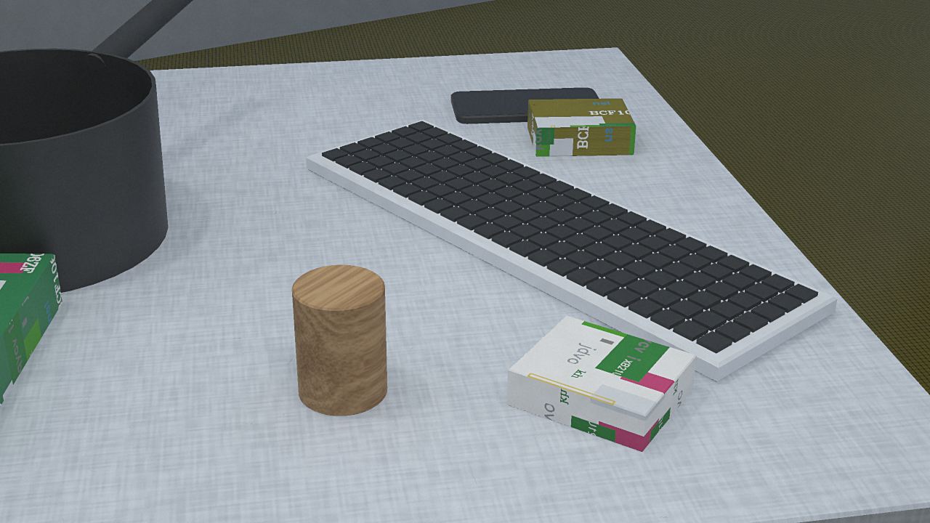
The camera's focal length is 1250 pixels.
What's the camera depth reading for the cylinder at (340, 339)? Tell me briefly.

Estimated at 71.5 cm.

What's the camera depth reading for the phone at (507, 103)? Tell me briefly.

Estimated at 118.1 cm.

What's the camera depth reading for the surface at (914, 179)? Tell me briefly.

Estimated at 266.5 cm.

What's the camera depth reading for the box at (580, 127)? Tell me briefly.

Estimated at 107.8 cm.

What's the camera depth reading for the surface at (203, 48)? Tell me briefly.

Estimated at 338.7 cm.

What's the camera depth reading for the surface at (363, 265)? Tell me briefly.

Estimated at 90.9 cm.

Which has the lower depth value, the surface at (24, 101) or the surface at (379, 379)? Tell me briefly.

The surface at (379, 379), by the look of it.

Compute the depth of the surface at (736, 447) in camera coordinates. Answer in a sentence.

It's roughly 71.8 cm from the lens.

